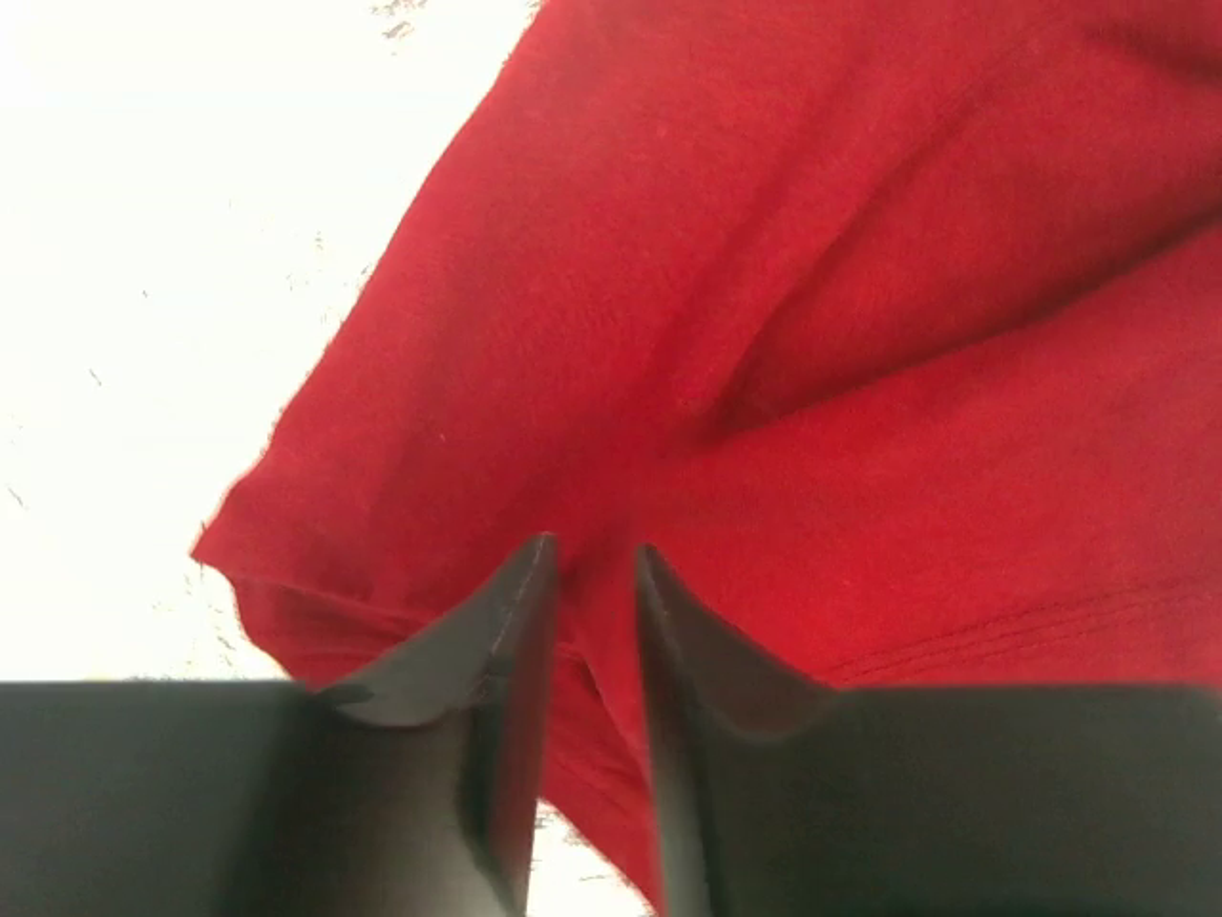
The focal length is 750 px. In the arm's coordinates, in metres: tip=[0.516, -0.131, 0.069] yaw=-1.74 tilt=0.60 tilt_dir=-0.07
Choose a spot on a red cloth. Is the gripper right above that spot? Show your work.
Red cloth: at (825, 297)
Where the gripper would land: (603, 484)
Offset right in the picture ~ 0.053 m
Offset up in the picture ~ 0.048 m
Picture right, in the arm's axes = (cos(yaw), sin(yaw)) = (cos(-1.74), sin(-1.74)) = (-0.168, -0.986)
Picture up, in the arm's axes = (-sin(yaw), cos(yaw)) = (0.986, -0.168)
Move = offset right * picture right + offset up * picture up = 0.053 * (-0.168, -0.986) + 0.048 * (0.986, -0.168) = (0.038, -0.060) m
Target = tip + move = (0.516, -0.131) + (0.038, -0.060) = (0.554, -0.191) m
Distance to move = sqrt(0.038**2 + (-0.060)**2) = 0.071 m
Lined up (within 0.02 m)? 0.071 >= 0.02, so no
